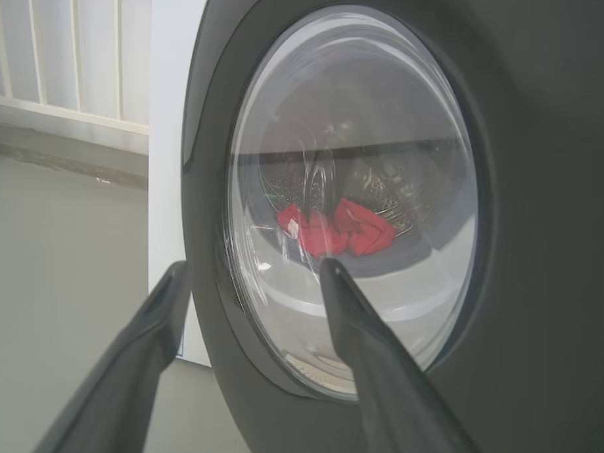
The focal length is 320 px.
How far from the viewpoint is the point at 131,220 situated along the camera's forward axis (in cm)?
97.1

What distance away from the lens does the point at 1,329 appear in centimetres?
55.1

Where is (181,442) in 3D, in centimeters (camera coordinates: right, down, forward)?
(-19.0, 34.7, 49.2)

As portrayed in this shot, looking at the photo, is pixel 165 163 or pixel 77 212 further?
pixel 77 212

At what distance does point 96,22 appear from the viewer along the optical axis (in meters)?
0.817

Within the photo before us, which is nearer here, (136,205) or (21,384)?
(21,384)

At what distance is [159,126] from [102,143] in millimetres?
872

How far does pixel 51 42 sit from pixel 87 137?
317 millimetres

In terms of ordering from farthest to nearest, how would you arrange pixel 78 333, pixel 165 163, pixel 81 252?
pixel 81 252 → pixel 78 333 → pixel 165 163

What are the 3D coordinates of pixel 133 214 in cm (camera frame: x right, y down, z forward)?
(-55.9, -3.7, 99.9)

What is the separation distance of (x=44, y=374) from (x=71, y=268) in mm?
303

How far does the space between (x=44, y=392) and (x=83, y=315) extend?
0.596ft

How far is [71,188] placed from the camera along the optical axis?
1.050 meters

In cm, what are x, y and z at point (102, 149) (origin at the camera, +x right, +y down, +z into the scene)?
(-73.2, -28.4, 108.1)

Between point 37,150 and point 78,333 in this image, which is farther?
point 37,150

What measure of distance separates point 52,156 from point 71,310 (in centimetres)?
66.7

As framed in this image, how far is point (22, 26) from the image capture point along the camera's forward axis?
0.812 meters

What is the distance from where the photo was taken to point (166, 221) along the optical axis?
459mm

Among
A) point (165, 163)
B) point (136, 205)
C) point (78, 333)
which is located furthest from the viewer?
point (136, 205)

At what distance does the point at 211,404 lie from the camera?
560mm

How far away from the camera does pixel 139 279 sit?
75.9cm

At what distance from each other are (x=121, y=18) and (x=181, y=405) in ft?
3.263

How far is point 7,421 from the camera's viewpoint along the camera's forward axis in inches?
16.84
